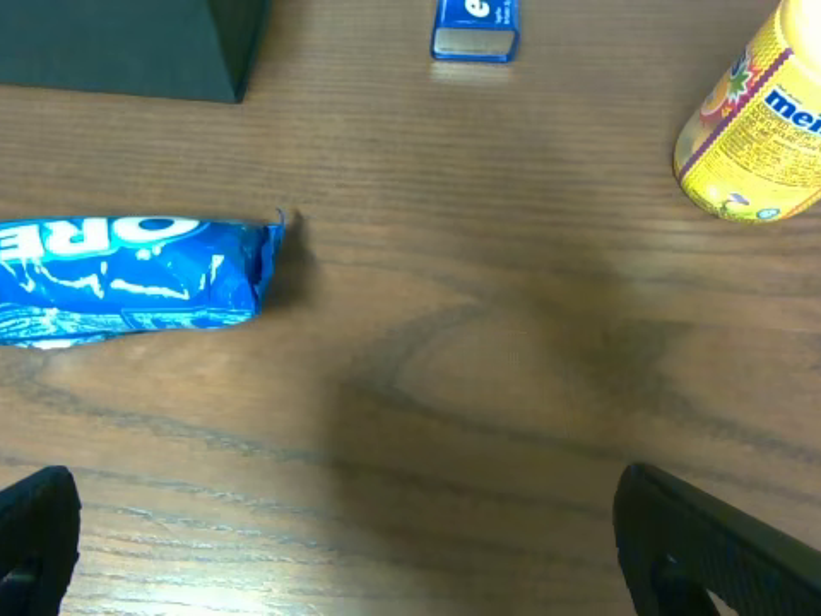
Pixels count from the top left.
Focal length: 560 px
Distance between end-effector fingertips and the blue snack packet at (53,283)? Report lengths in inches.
5.3 inches.
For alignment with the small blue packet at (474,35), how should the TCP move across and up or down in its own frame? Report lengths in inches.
Right: 2.4 inches and up: 3.1 inches.
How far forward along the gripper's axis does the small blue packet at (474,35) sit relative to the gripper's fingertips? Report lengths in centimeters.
20.8 centimeters.
